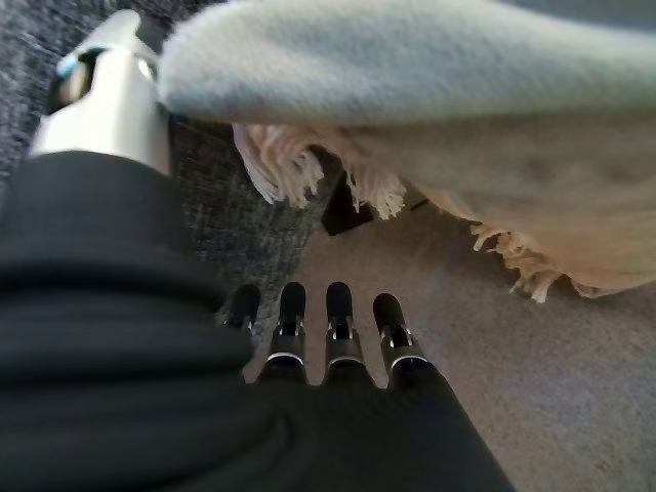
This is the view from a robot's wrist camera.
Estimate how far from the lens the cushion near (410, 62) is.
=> It's about 0.056 meters away.
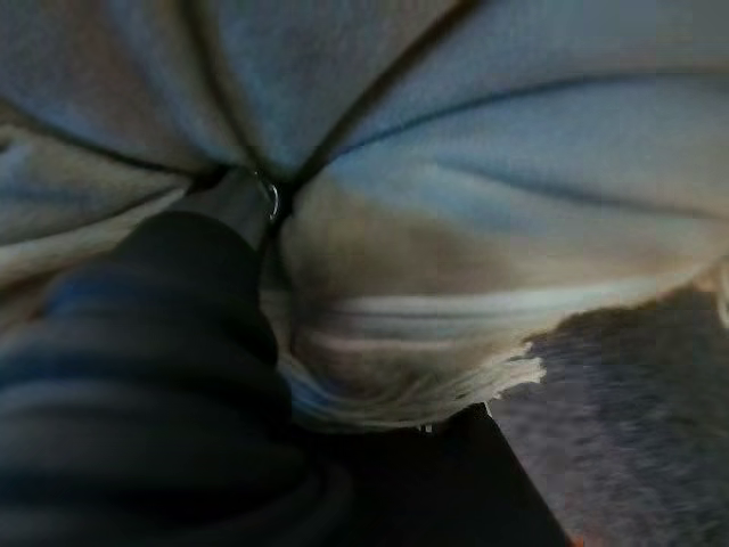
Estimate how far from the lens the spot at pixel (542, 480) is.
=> It's about 0.240 meters away.
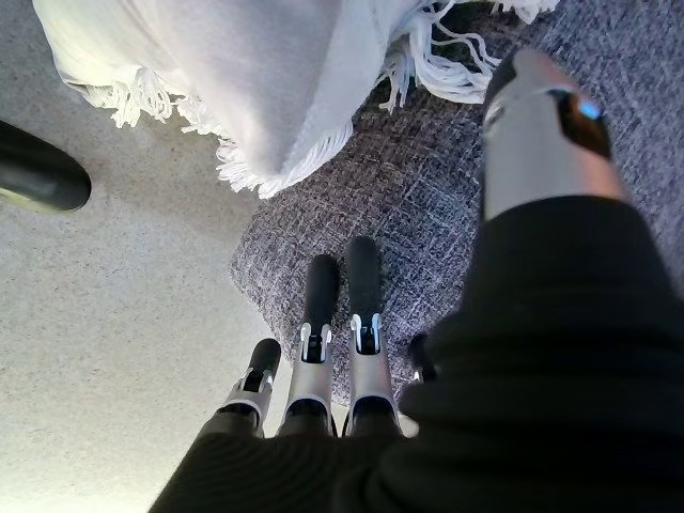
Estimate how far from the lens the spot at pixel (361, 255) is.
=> It's about 0.130 meters away.
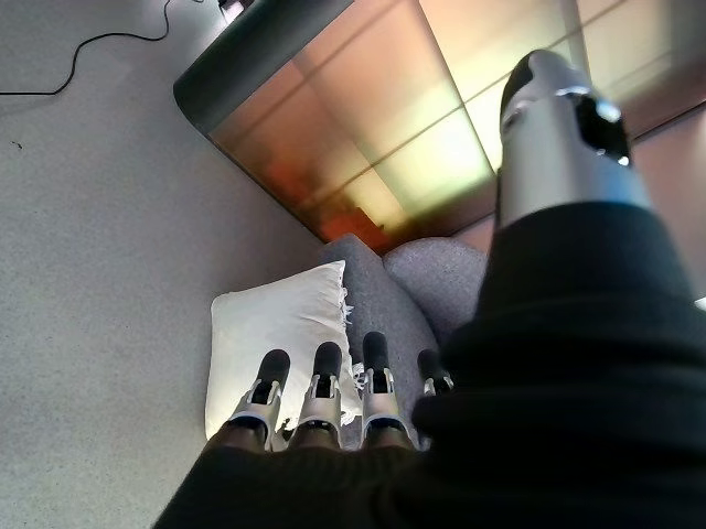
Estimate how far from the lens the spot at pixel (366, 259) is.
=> It's about 1.075 meters away.
